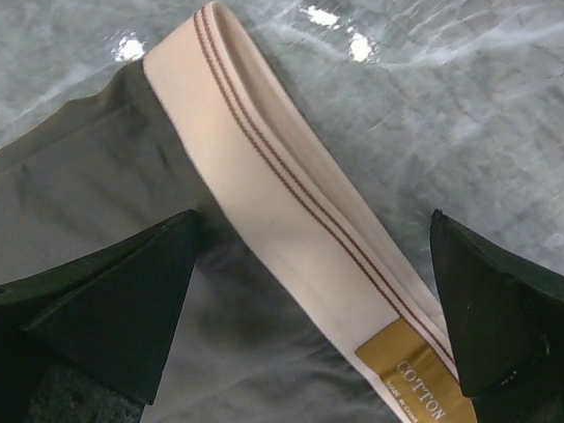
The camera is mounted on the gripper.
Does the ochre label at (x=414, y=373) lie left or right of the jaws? Right
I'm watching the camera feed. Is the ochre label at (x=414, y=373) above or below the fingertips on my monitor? Below
